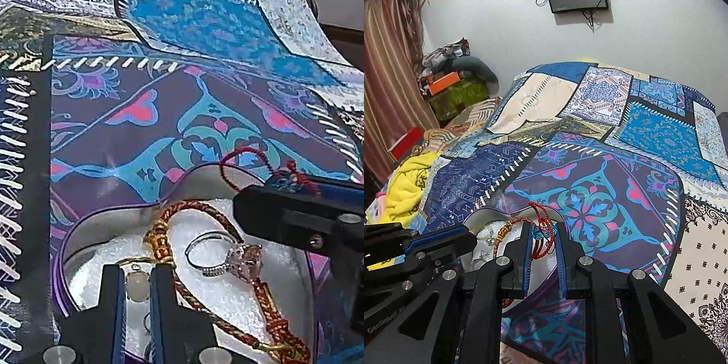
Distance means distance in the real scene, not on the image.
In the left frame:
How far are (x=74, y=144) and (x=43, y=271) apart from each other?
2.71 inches

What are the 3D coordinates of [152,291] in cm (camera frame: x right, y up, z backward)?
(-0.8, -3.1, -11.2)

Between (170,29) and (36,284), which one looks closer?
(36,284)

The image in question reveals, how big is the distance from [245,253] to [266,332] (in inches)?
1.31

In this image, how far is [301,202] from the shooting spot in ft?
0.441

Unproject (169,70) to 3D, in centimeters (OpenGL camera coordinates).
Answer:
(-0.8, 7.2, -26.1)

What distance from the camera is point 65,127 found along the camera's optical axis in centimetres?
20.4

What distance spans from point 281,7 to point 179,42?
0.970ft

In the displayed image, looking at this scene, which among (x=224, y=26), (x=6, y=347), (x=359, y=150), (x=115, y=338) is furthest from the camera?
(x=224, y=26)

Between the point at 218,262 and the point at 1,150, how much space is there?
0.379 feet

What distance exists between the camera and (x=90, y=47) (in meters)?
0.266

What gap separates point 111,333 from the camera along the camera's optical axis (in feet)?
0.286

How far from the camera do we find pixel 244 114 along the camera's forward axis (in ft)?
0.805

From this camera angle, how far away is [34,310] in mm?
145

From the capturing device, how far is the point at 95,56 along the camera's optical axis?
25.4cm

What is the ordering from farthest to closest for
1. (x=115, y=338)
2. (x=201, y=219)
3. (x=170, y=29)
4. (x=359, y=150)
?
(x=170, y=29), (x=359, y=150), (x=201, y=219), (x=115, y=338)

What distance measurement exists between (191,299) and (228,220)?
3.9cm

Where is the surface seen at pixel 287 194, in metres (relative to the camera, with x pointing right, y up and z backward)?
(0.037, -0.004, -0.141)

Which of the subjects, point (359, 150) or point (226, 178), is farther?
point (359, 150)

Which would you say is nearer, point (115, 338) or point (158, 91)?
point (115, 338)

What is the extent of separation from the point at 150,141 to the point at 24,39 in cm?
12.9

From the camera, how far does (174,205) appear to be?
0.167m

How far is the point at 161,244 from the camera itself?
155mm
